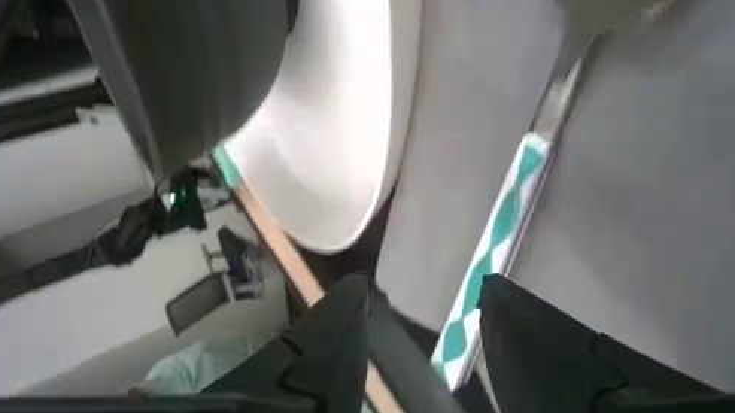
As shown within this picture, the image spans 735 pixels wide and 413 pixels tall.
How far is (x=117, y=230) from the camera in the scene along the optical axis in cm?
77.2

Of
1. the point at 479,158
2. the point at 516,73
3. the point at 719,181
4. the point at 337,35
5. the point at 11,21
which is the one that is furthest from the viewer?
the point at 11,21

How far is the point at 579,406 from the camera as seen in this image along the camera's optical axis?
6.3 cm

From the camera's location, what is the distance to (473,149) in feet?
0.42

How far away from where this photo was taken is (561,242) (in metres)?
0.12

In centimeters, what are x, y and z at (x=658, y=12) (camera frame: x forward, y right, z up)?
(7.6, 4.7, 3.1)

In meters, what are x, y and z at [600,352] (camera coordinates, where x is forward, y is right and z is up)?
(0.067, 0.033, -0.021)

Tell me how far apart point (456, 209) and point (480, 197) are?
14 millimetres

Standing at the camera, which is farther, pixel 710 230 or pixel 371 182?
pixel 371 182

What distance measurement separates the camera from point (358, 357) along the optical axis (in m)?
0.08

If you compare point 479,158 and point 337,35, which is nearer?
point 479,158

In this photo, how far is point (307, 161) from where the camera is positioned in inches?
10.16

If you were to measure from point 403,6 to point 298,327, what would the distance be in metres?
0.09

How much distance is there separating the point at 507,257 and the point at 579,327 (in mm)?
60

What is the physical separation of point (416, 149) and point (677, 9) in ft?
0.29

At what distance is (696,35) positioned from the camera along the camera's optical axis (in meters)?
0.07

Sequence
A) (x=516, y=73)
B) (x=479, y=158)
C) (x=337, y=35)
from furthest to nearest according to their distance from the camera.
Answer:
(x=337, y=35)
(x=479, y=158)
(x=516, y=73)

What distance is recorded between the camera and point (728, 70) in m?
0.07

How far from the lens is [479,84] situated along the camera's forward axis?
0.387ft

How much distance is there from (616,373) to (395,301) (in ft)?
0.53

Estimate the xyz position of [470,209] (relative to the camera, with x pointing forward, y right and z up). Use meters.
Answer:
(0.141, 0.030, -0.001)

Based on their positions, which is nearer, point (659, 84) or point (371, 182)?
point (659, 84)

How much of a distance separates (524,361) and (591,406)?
0.02 meters
